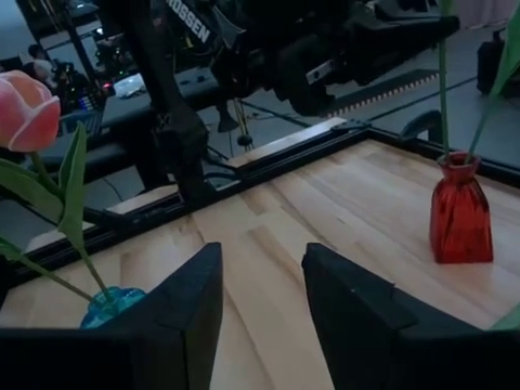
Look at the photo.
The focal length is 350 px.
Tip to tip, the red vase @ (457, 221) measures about 11 cm.
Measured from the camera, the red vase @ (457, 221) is 35 cm away.
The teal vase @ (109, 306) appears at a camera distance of 33 cm.
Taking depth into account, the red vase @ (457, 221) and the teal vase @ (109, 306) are 35 cm apart.
